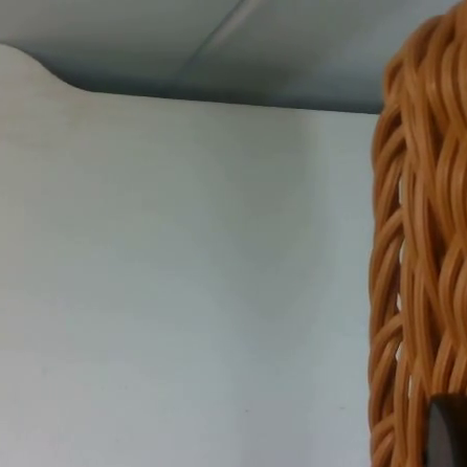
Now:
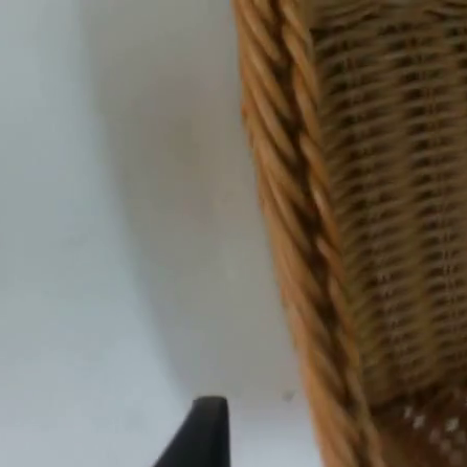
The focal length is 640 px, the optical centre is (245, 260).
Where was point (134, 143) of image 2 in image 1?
[40, 352]
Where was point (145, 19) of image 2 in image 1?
[57, 297]
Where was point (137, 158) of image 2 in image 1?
[40, 359]
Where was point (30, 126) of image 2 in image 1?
out of view
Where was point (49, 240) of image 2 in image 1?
out of view
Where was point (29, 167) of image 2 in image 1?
out of view
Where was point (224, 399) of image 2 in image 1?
on the gripper
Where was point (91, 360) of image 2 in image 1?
out of view
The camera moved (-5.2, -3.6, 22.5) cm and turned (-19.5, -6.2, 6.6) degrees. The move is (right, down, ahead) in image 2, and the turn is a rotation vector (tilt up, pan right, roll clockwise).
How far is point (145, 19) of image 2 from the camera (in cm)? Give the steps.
In image 1: (57, 297)
Lens distortion: small
Without the rotation = (57, 297) rotated by (19.5, 6.2, -6.6) degrees = (118, 94)
Shift in y = 94 - 19 = 75 px
Pixels from centre = 94 - 260 = -166 px
Depth = (focal length * move down - pixels from centre * move ahead) / shift = (640 * (-3.6) - (-166) * 22.5) / 75 = (-2304 - (-3735)) / 75 = 1431 / 75 = 19.1 cm
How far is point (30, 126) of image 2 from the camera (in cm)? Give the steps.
In image 1: out of view, so can't triangulate
Estimated depth ~ 18.6 cm
